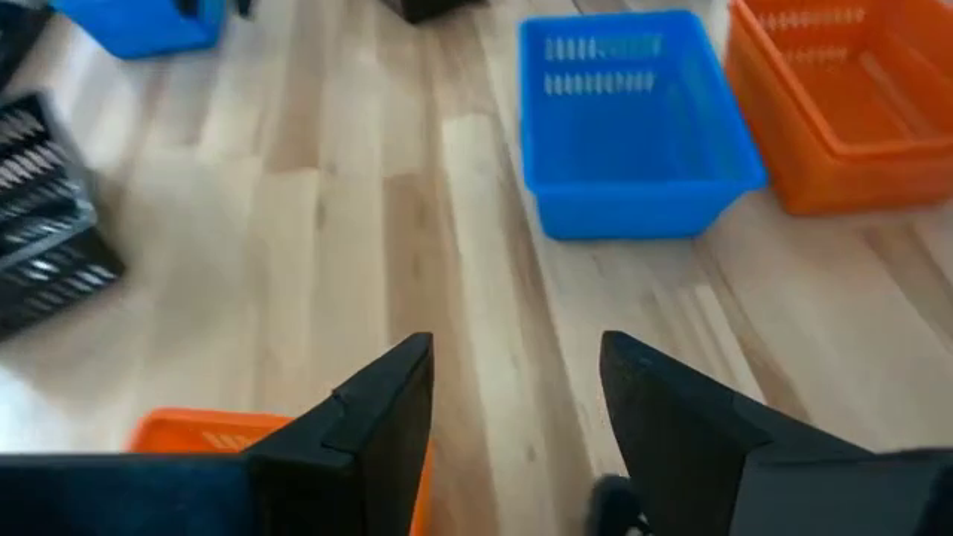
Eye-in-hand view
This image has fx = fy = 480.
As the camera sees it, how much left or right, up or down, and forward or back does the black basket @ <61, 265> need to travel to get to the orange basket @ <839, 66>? right by 47.5 cm, up by 14.2 cm, forward by 8.2 cm
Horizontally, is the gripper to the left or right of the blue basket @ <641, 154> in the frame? left
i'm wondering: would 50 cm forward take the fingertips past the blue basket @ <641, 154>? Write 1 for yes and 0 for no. 1
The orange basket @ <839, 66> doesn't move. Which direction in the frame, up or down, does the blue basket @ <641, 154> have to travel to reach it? up
